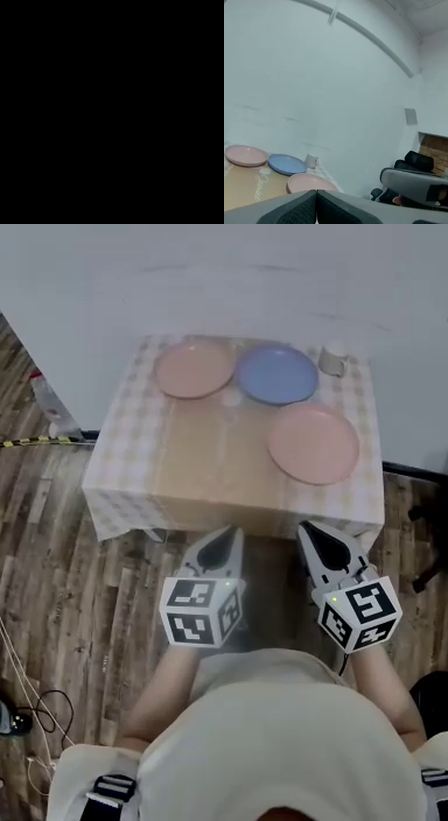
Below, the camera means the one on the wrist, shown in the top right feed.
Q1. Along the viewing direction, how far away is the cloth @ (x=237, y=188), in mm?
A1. Its depth is about 213 mm.

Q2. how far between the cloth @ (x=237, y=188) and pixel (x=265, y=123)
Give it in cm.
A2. About 51.0 cm apart.

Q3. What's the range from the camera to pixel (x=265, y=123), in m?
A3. The camera is 0.660 m from pixel (x=265, y=123).

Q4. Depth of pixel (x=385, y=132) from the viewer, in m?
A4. Roughly 1.195 m.

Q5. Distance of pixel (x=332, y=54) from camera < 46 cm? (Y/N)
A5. N

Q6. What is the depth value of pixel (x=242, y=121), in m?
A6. Somewhere near 0.586 m.

